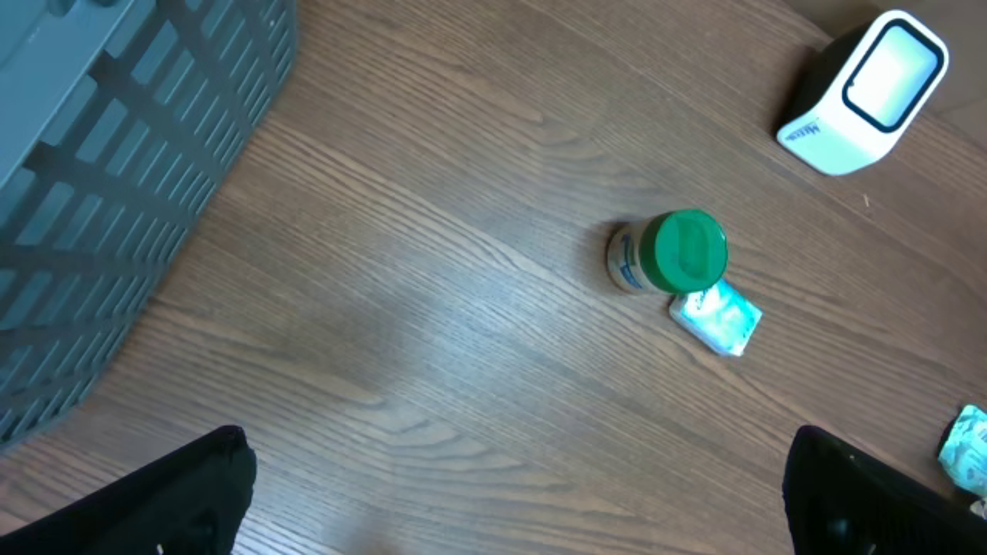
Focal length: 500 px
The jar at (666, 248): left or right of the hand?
Right
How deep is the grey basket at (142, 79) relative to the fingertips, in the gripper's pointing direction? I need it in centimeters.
13.4 cm
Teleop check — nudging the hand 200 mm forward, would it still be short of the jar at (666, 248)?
Yes
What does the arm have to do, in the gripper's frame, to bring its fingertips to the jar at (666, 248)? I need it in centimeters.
13.0 cm to the right; 7.4 cm down; 28.1 cm forward
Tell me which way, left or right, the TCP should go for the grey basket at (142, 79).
Left
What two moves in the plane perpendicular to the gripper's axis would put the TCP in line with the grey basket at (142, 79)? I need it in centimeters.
13.5 cm to the left; 5.7 cm up
